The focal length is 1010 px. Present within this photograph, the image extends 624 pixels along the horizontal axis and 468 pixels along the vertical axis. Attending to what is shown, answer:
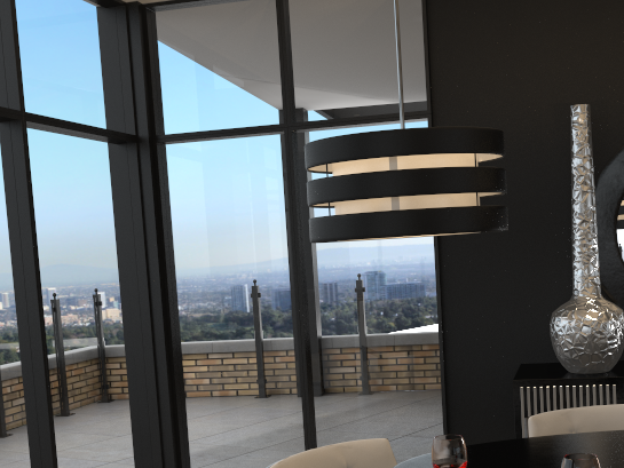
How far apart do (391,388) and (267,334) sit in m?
0.72

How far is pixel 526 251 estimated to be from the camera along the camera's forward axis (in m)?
5.04

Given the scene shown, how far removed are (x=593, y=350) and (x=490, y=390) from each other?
2.54 feet

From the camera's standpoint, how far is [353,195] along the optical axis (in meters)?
2.55

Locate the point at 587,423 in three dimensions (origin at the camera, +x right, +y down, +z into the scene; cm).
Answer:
(94, 64, 337)

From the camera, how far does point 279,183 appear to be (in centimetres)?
536

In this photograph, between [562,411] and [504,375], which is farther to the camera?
[504,375]

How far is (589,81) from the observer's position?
4.97 m

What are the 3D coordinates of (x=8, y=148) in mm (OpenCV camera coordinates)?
(-1269, -353, 4335)

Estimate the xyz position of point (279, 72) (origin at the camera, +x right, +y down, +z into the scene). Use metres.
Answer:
(-0.16, -0.82, 5.36)

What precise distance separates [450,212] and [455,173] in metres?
0.10

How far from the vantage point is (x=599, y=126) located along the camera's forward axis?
4959mm

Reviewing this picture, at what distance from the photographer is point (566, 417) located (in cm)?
337

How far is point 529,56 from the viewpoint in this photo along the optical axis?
5.05 meters

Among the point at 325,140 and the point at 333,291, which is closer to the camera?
the point at 325,140

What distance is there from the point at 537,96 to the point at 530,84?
71 mm

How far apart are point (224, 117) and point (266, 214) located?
553mm

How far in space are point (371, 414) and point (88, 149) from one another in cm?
195

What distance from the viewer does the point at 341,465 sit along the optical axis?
2991 mm

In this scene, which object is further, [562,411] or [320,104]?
[320,104]

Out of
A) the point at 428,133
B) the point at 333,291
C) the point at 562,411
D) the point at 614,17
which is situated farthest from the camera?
the point at 333,291

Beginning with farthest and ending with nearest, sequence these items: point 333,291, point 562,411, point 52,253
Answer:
point 333,291
point 52,253
point 562,411

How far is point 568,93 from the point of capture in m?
5.00
